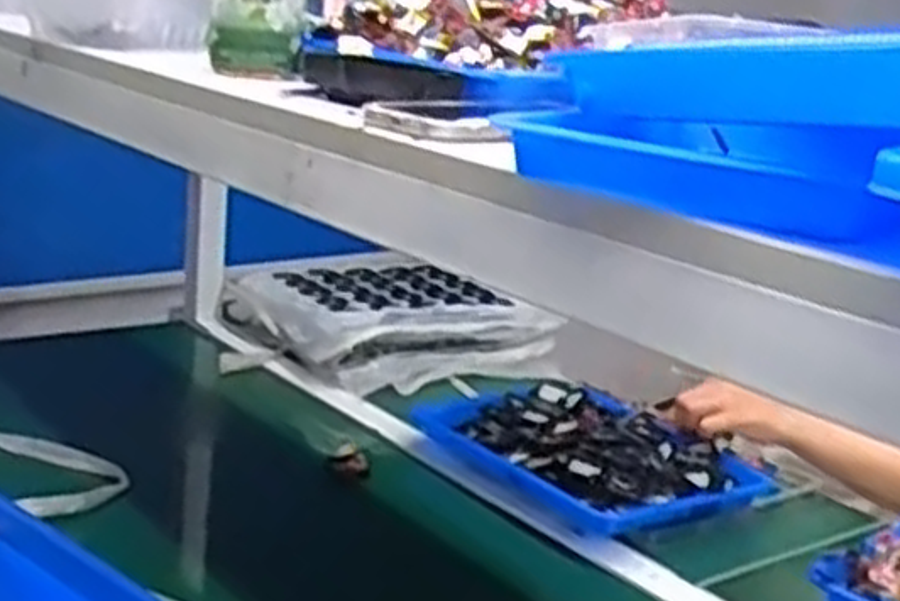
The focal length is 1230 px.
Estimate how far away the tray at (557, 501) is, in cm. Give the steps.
Opposite edges: (414, 410), (774, 485)
Real size ~ 39.3 cm
Size in pixels = sqrt((774 - 414)**2 + (485 - 410)**2) = 368 px
Depth = focal length * real size / size in pixels = 1230 * 39.3 / 368 = 131.4 cm
